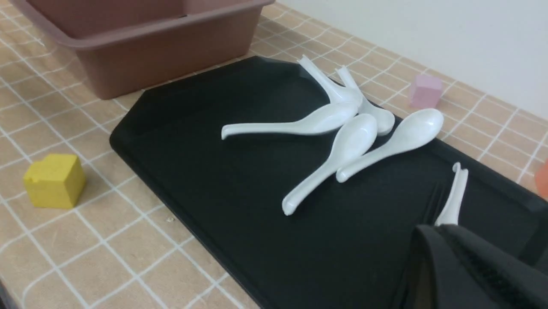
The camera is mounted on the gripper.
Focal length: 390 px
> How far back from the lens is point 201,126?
Looks like 442 millimetres.
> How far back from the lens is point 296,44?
Looks like 622 millimetres.
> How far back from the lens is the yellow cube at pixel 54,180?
Looks like 323 millimetres.
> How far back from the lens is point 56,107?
Looks like 443 millimetres.
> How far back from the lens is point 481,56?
Looks like 557 millimetres.
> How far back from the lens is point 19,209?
Looks like 337 millimetres.
